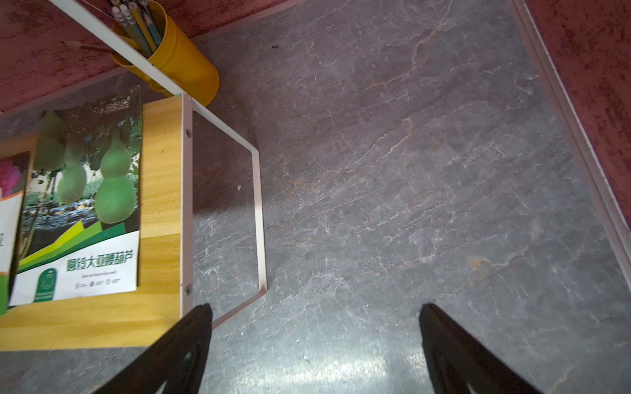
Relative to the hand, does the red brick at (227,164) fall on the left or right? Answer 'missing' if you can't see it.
missing

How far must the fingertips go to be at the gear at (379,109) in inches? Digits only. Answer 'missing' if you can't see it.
missing

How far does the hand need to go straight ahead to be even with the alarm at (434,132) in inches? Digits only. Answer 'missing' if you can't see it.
missing

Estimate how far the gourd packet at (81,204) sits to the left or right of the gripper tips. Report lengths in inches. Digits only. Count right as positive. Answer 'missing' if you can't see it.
-8.3

